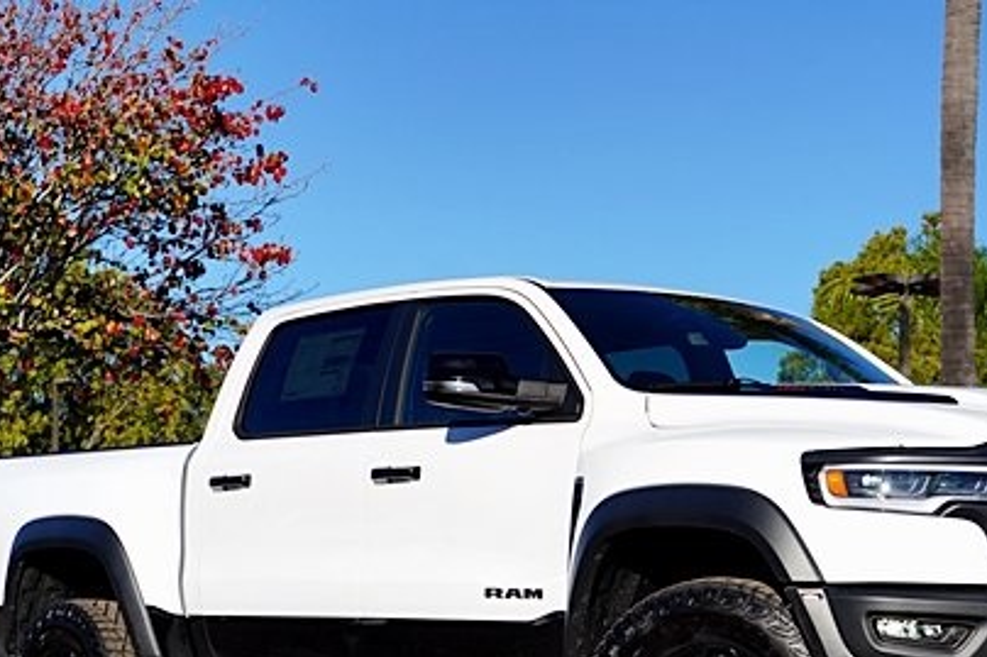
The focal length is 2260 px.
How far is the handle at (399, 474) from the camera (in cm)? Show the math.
Endpoints: (370, 475), (421, 474)
Actual size: about 17.9 cm
Apparent size = sqrt((421 - 370)^2 + (475 - 474)^2) = 51 px
Depth = focal length * actual size / apparent size = 2260 * 17.9 / 51 = 793.2 cm
